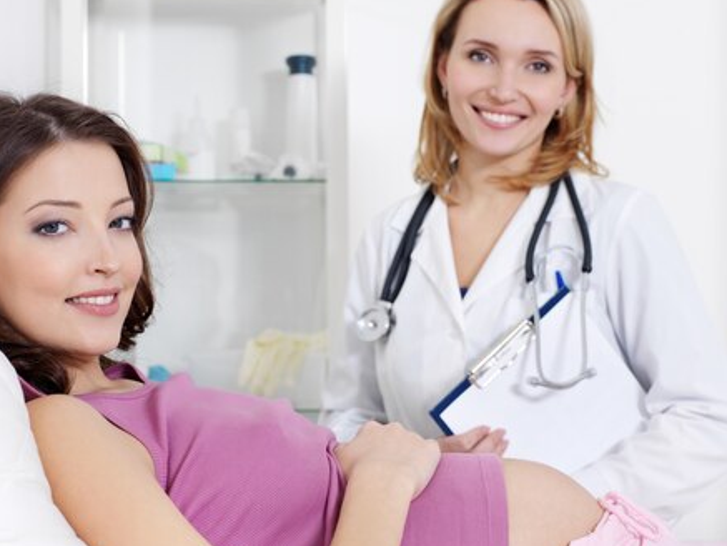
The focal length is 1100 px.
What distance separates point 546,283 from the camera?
173 centimetres

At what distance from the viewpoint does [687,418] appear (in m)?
1.67

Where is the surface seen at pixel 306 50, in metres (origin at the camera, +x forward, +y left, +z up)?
(2.36, 0.12, 0.47)

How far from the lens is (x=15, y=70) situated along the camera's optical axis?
1.62 m

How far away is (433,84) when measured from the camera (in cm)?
195

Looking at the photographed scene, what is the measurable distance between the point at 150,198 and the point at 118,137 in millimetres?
152

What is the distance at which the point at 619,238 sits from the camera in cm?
172

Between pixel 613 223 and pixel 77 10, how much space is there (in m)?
1.17

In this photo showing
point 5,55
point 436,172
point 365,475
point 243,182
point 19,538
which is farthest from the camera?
point 243,182

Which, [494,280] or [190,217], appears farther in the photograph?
[190,217]

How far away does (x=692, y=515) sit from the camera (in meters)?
2.46

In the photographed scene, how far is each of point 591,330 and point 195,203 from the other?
98 cm

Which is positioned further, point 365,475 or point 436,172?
point 436,172

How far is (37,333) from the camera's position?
1204 mm

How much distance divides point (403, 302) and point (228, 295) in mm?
636

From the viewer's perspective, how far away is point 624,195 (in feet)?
5.73

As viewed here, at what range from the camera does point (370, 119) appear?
8.20ft

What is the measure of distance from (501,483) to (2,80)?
0.85 meters

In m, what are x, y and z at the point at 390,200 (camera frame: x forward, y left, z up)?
(2.50, -0.06, 0.16)

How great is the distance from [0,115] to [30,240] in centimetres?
15

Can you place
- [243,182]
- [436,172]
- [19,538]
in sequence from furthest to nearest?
1. [243,182]
2. [436,172]
3. [19,538]

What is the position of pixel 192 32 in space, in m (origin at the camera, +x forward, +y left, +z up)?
(2.39, 0.37, 0.52)

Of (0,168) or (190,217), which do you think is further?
(190,217)
